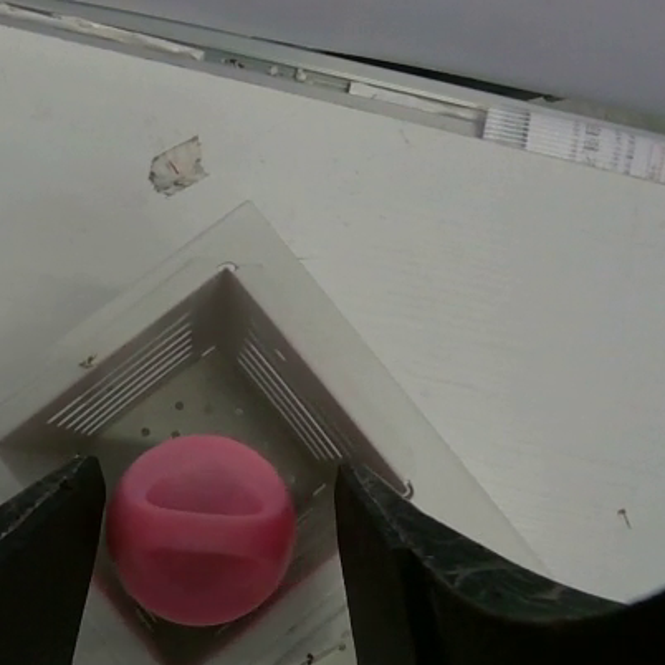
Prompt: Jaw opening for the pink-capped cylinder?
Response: Looks like 4.1 centimeters.

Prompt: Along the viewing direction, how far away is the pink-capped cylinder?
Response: Around 13.5 centimeters.

